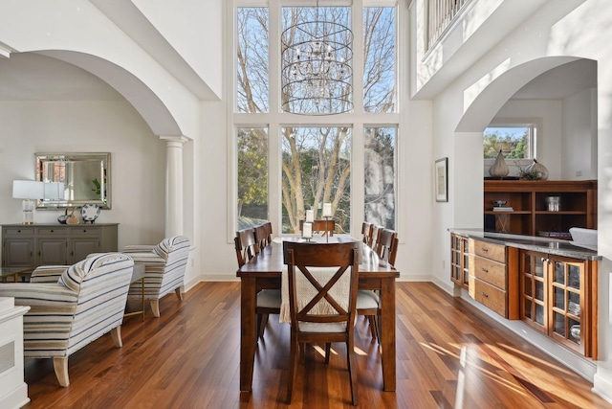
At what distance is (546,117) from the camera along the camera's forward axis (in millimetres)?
5285

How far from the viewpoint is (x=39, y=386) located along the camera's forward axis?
7.52 ft

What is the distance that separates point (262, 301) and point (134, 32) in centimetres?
258

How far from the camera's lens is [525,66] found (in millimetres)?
3039

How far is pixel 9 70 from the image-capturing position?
423 cm

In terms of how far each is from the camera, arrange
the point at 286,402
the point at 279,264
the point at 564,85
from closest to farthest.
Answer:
the point at 286,402, the point at 279,264, the point at 564,85

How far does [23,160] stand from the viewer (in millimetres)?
5379

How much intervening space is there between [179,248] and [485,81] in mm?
3713

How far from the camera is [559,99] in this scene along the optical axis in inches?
206

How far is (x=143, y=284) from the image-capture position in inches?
141

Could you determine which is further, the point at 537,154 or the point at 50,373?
the point at 537,154

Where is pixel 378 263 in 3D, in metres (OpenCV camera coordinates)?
(0.51, 0.42, 2.50)

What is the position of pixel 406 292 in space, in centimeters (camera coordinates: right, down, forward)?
(134, 117, 470)

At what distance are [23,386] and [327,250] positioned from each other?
1963 mm

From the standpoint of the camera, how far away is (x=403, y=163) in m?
5.37

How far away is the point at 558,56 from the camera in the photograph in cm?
263

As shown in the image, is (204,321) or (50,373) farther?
(204,321)

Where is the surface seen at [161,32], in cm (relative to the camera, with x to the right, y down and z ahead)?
(-129, -153, 314)

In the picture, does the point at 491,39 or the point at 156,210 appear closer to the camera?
the point at 491,39

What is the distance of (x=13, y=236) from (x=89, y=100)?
7.20 ft

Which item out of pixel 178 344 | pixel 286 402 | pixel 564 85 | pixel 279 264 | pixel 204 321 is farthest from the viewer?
pixel 564 85

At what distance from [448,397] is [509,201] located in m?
3.68

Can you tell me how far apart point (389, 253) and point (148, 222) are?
3866mm
